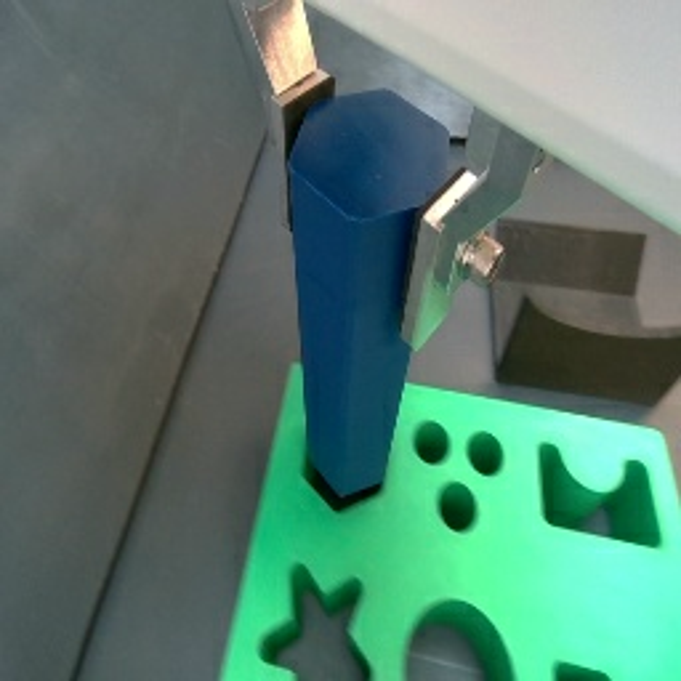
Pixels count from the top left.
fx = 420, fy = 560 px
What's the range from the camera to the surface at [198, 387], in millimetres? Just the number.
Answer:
337
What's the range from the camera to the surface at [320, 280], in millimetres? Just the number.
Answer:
144
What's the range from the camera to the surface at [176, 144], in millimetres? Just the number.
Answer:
372
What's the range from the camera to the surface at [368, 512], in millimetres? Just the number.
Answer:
234
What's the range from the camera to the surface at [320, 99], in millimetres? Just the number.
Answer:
144
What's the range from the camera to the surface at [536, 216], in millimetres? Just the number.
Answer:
410
